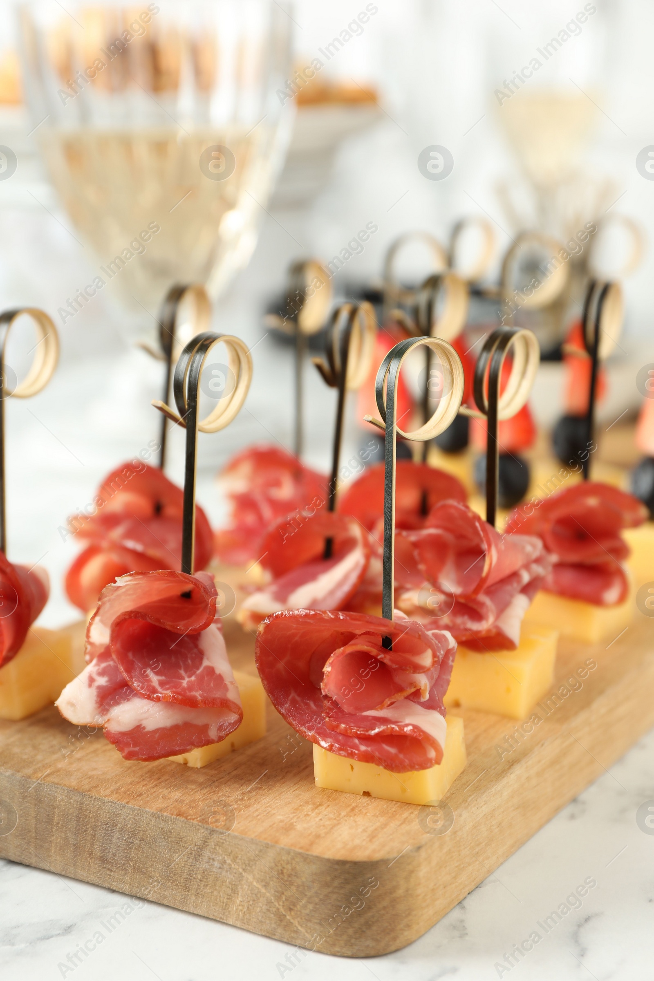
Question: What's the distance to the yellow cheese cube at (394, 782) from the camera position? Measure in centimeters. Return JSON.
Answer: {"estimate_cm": 32.6}

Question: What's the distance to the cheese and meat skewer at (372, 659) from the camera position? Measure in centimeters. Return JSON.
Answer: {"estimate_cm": 33.2}

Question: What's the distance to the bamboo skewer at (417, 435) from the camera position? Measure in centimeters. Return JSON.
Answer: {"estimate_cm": 32.7}

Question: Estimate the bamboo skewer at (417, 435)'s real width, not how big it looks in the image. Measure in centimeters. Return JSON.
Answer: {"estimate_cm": 1.5}

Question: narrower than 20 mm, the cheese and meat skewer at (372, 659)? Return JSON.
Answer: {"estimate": false}

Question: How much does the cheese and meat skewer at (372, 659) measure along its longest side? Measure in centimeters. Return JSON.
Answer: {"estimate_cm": 8.7}

